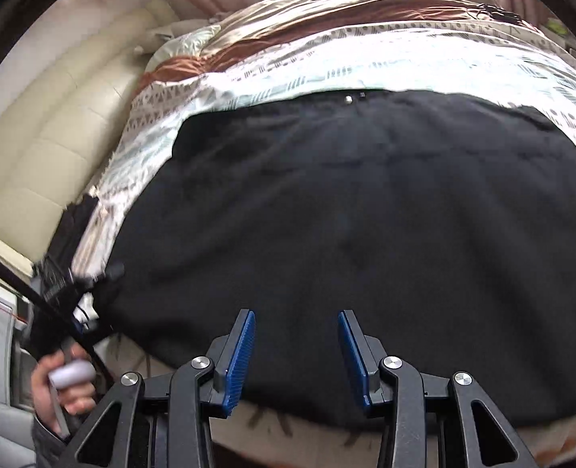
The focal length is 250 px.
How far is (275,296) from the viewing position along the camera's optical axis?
257 mm

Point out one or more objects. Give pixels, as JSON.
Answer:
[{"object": "padded cream headboard", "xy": [59, 123]}, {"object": "large black garment", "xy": [358, 232]}, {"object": "patterned white cover", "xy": [299, 70]}]

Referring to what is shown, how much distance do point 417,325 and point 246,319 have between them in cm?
16.8

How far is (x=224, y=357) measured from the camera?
0.082 meters

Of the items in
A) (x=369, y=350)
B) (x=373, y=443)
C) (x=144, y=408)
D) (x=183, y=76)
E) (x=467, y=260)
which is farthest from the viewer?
(x=183, y=76)

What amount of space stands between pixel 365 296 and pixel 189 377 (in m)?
0.195

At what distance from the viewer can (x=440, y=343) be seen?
17.7 centimetres

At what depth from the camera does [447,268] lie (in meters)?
0.215

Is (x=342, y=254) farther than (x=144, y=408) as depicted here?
Yes

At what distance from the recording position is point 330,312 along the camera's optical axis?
23.2 centimetres

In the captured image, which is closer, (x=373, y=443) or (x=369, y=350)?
(x=369, y=350)

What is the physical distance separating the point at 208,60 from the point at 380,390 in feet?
3.834

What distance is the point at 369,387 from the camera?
0.067 m

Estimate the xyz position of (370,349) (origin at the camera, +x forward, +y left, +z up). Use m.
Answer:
(0.084, -0.031, -0.043)

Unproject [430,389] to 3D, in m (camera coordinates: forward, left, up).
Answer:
(0.063, -0.049, -0.052)

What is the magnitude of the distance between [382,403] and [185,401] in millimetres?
61

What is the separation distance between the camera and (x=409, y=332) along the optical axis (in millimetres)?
194

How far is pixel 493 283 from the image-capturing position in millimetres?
184
